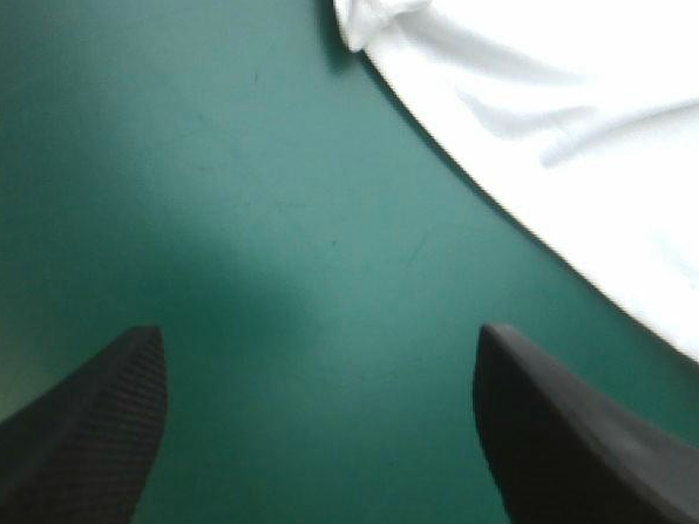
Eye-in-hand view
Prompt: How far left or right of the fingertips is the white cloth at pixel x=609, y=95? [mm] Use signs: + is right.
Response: 142

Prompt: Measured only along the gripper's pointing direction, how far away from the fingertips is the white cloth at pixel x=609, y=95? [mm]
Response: 188

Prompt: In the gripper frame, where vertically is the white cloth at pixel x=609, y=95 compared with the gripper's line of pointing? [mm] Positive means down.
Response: -24

